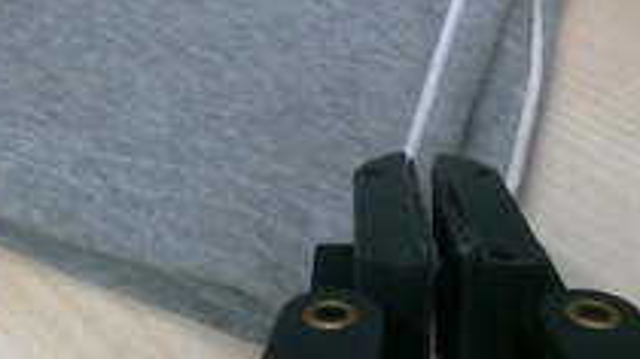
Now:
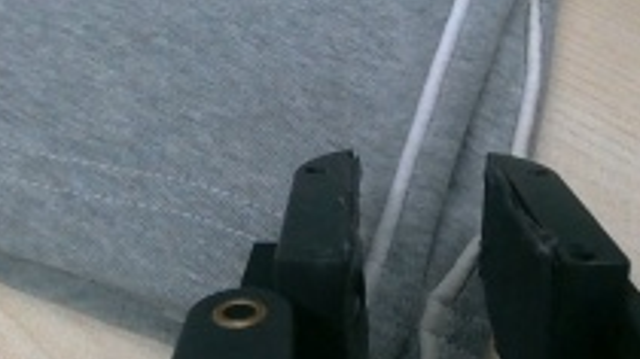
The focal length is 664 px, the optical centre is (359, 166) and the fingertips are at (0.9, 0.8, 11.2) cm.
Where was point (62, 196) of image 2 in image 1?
[108, 189]
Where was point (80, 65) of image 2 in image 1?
[122, 71]
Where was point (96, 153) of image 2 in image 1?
[136, 151]
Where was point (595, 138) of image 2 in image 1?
[596, 138]
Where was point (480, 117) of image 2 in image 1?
[483, 110]
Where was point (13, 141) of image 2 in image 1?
[64, 140]
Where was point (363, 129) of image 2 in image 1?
[377, 122]
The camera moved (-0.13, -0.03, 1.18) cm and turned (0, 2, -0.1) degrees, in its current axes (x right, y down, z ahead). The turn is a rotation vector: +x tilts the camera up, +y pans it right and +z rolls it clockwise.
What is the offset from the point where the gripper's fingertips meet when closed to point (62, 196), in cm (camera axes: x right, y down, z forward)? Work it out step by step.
In image 1: (108, 189)
Lens distortion: small
Without the rotation = (108, 189) rotated by (0, -2, 0.1) degrees = (81, 189)
Parallax in x = 81 - 62 = 19 px
Pixels from centre = 81 - 359 = -278 px
Depth = (focal length · move right - pixels from centre · move ahead) / parallax = (664 · (-0.13) - (-278) · 1.18) / 19 = (-86.32 - (-328.04)) / 19 = 241.72 / 19 = 12.7 cm
Right of the camera = (x - centre x) · depth / focal length = (62 - 359) · 12.7 / 664 = -5.7 cm
Down from the camera = (y - centre y) · depth / focal length = (196 - 166) · 12.7 / 664 = 0.6 cm
Offset = (right, down, depth) - fingertips = (-5.7, 0.6, 12.7) - (0.9, 0.8, 11.2) = (-6.6, -0.2, 1.5) cm
Would the fingertips close on that exact spot? no
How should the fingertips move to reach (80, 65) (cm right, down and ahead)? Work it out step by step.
In image 1: (122, 71)
Lens distortion: small
Without the rotation = (122, 71) rotated by (0, -2, 0.1) degrees = (96, 69)
Parallax in x = 96 - 80 = 16 px
Pixels from centre = 96 - 359 = -263 px
Depth = (focal length · move right - pixels from centre · move ahead) / parallax = (664 · (-0.13) - (-263) · 1.18) / 16 = (-86.32 - (-310.34)) / 16 = 224.02 / 16 = 14.0 cm
Right of the camera = (x - centre x) · depth / focal length = (80 - 359) · 14.0 / 664 = -5.9 cm
Down from the camera = (y - centre y) · depth / focal length = (65 - 166) · 14.0 / 664 = -2.1 cm
Offset = (right, down, depth) - fingertips = (-5.9, -2.1, 14.0) - (0.9, 0.8, 11.2) = (-6.8, -2.9, 2.8) cm
Would the fingertips close on that exact spot? no
